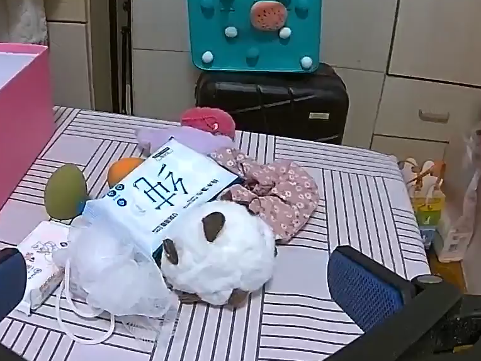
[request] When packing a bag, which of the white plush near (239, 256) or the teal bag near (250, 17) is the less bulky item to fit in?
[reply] the white plush
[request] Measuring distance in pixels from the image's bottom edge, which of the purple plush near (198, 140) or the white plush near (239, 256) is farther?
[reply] the purple plush
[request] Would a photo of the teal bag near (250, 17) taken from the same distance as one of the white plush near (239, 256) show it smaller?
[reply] no
